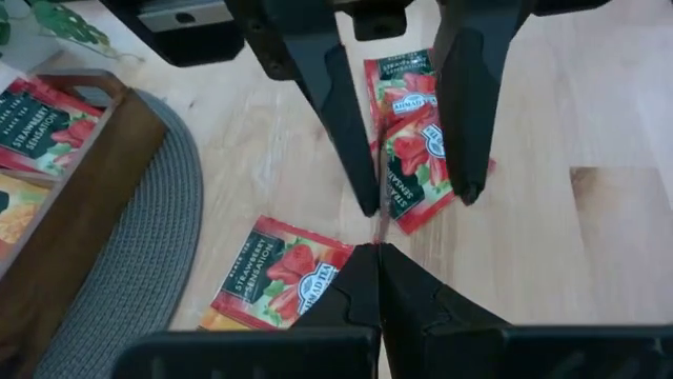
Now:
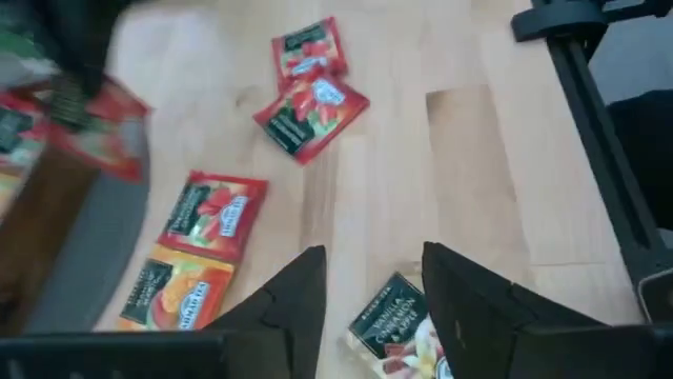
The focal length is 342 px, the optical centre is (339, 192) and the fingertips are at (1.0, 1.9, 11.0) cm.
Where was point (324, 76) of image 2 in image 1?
[437, 122]
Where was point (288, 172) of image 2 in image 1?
[389, 240]
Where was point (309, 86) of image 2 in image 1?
[419, 132]
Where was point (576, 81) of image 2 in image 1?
out of view
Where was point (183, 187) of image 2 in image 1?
[248, 235]
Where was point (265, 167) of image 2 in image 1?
[356, 229]
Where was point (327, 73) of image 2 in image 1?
[440, 119]
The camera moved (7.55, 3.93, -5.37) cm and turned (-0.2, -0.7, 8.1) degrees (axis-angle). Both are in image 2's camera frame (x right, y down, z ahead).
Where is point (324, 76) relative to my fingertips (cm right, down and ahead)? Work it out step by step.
In image 1: (437, 122)
Lens distortion: small
With the camera's turn undone = (437, 122) rotated by (0.2, 0.7, -8.1) degrees = (431, 107)
Parallax in x = 431 - 324 = 107 px
Pixels from centre = 431 - 339 = 92 px
Depth = (focal length · move right - pixels from centre · move ahead) / parallax = (342 · 7.55 - 92 · (-5.37)) / 107 = (2582.1 - (-494.04)) / 107 = 3076.14 / 107 = 28.7 cm
Right of the camera = (x - centre x) · depth / focal length = (324 - 339) · 28.7 / 342 = -1.3 cm
Down from the camera = (y - centre y) · depth / focal length = (76 - 192) · 28.7 / 342 = -9.7 cm
Offset = (right, down, depth) - fingertips = (-1.3, -9.7, 28.7) - (1.0, 1.9, 11.0) = (-2.3, -11.6, 17.7) cm
If I closed now, would that point be between the fingertips? no
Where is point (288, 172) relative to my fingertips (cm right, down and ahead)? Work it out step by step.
In image 1: (389, 240)
Lens distortion: small
With the camera's turn undone = (389, 240) rotated by (0.2, 0.7, -8.1) degrees = (399, 231)
Parallax in x = 399 - 288 = 111 px
Pixels from centre = 399 - 339 = 60 px
Depth = (focal length · move right - pixels from centre · move ahead) / parallax = (342 · 7.55 - 60 · (-5.37)) / 111 = (2582.1 - (-322.2)) / 111 = 2904.3 / 111 = 26.2 cm
Right of the camera = (x - centre x) · depth / focal length = (288 - 339) · 26.2 / 342 = -3.9 cm
Down from the camera = (y - centre y) · depth / focal length = (172 - 192) · 26.2 / 342 = -1.5 cm
Offset = (right, down, depth) - fingertips = (-3.9, -1.5, 26.2) - (1.0, 1.9, 11.0) = (-4.9, -3.4, 15.2) cm
If I closed now, would that point be between the fingertips? no
